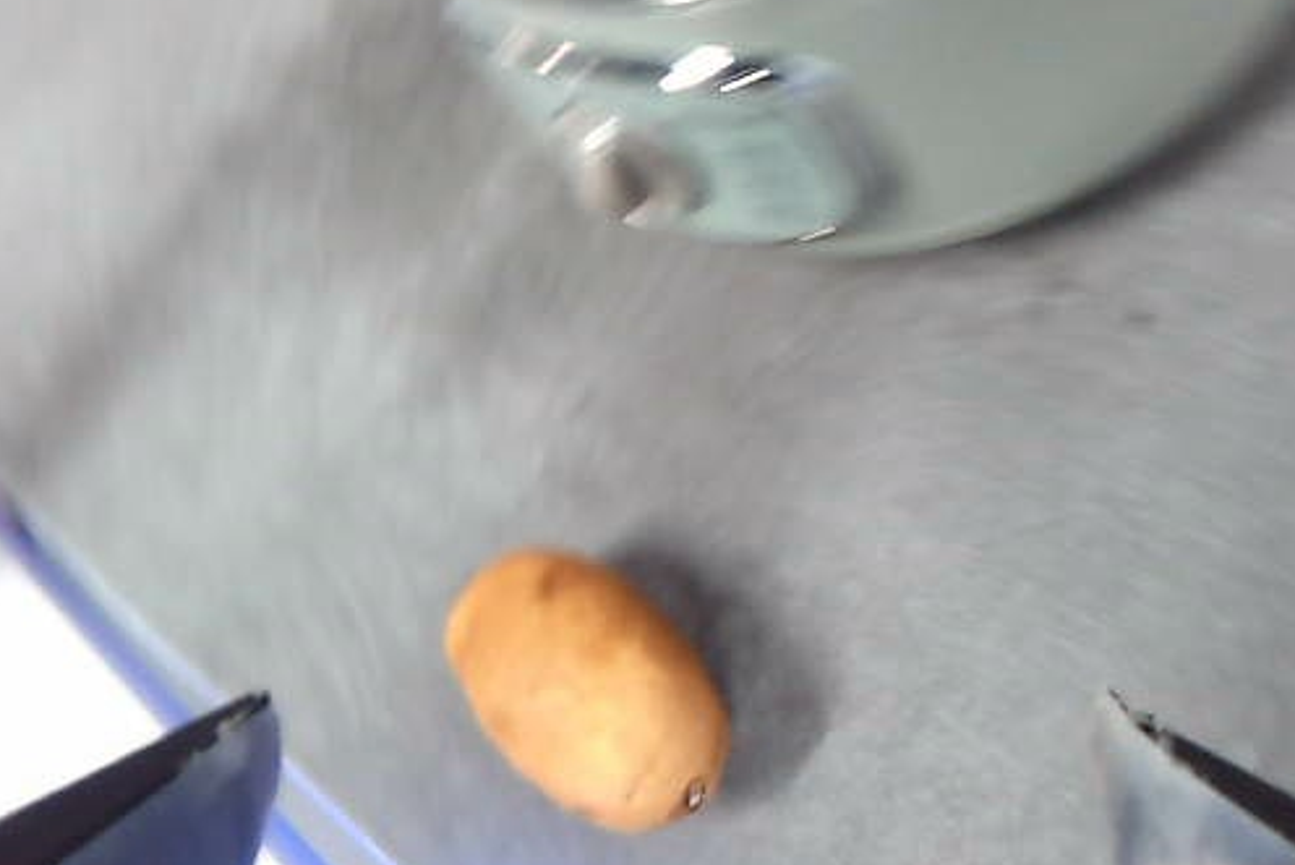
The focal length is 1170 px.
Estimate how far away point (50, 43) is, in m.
0.592
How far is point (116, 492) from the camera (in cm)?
47.9
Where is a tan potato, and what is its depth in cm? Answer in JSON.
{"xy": [593, 696], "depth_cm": 30.9}
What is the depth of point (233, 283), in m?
0.485
